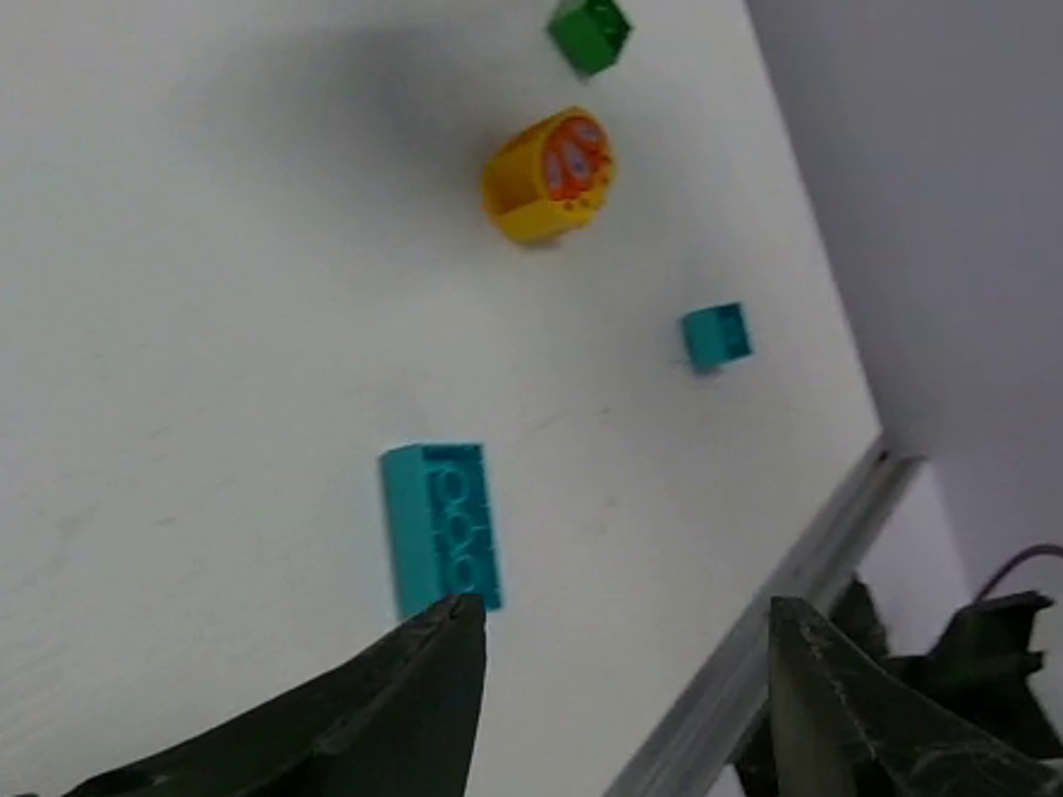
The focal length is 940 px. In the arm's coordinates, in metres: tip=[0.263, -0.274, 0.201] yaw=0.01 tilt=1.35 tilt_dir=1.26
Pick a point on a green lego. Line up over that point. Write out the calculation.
Green lego: pixel (587, 25)
Spot straight below the gripper: (90, 685)
Error right in the image ≈ 0.152 m
Error up in the image ≈ 0.323 m
Image right, in the arm's axes = (cos(yaw), sin(yaw)) = (cos(0.01), sin(0.01)) = (1.000, 0.010)
Image up, in the arm's axes = (-sin(yaw), cos(yaw)) = (-0.010, 1.000)
Move = error right × image right + error up × image up = 0.152 × (1.000, 0.010) + 0.323 × (-0.010, 1.000) = (0.149, 0.325) m
Target = tip + move = (0.263, -0.274) + (0.149, 0.325) = (0.412, 0.051) m
Distance to move = √(0.149² + 0.325²) = 0.358 m
Already lined up (within 0.02 m)? 0.358 ≥ 0.02, so no
